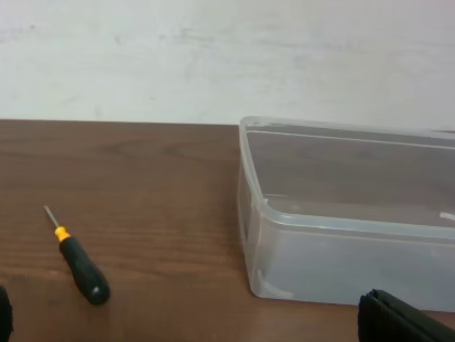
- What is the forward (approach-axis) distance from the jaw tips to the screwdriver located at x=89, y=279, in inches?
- 6.2 inches.
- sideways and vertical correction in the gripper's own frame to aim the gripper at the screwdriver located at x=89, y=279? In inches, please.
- Left by 3.1 inches; down by 5.1 inches.
